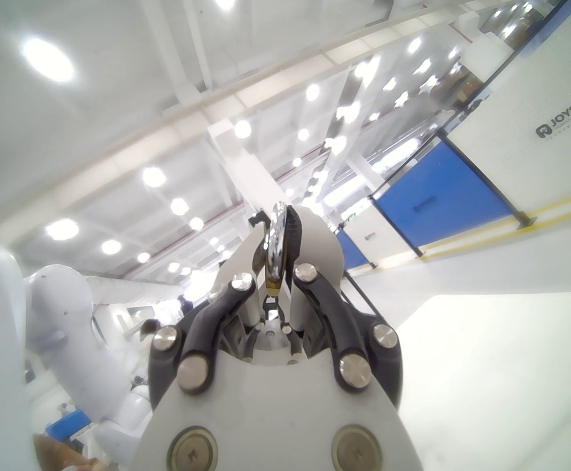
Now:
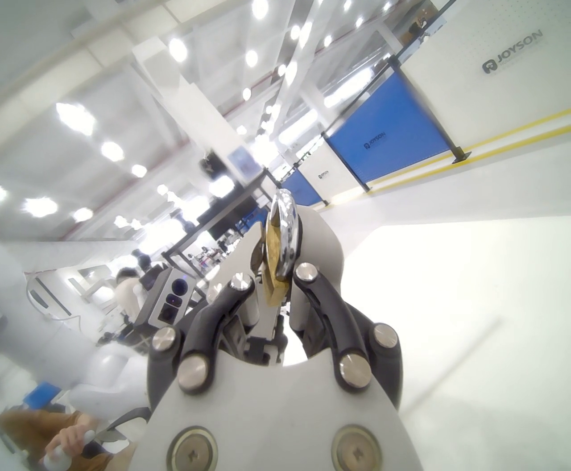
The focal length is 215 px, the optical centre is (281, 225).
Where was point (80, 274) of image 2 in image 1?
[128, 313]
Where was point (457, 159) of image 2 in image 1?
[521, 225]
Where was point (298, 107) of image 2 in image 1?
[344, 173]
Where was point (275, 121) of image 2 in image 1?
[322, 185]
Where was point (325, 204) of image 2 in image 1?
[372, 267]
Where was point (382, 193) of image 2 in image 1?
[438, 259]
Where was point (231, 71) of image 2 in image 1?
[285, 144]
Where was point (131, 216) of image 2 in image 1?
[183, 263]
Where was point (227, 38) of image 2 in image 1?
[284, 118]
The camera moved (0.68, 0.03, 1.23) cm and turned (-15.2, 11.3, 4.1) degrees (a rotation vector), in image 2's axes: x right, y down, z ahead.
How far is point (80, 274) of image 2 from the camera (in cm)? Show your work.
Same point in image 1: (128, 313)
Lens distortion: too large to triangulate
Depth ≈ 587.6 cm
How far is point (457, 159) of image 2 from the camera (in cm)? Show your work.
Same point in image 1: (521, 225)
Lens distortion: too large to triangulate
Depth ≈ 197.2 cm
